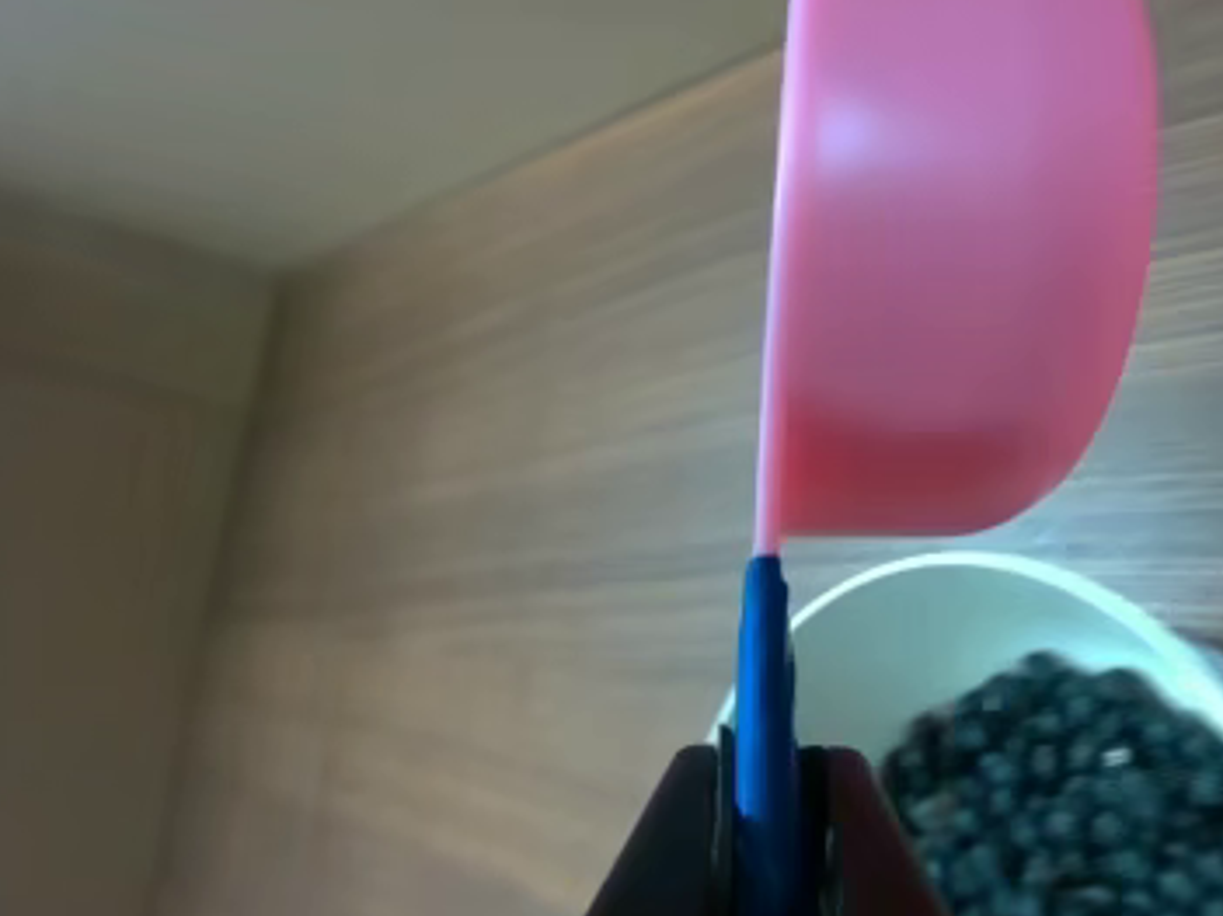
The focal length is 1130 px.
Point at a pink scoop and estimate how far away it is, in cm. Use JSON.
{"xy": [970, 106], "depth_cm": 9.4}
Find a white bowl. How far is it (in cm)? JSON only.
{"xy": [932, 621], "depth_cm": 27.8}
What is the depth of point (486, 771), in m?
0.54
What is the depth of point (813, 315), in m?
0.10
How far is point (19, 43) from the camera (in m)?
0.57
